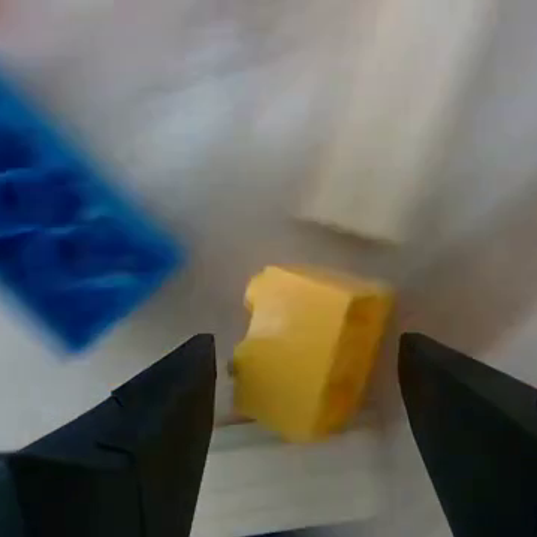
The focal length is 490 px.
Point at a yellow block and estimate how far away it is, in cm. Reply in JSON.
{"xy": [310, 347], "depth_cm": 9.6}
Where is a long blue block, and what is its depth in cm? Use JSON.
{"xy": [5, 186], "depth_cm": 9.9}
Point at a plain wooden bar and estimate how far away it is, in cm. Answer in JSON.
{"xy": [392, 120], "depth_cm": 10.9}
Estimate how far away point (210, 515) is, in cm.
12.3
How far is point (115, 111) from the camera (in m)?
0.12
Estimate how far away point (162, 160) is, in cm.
12.2
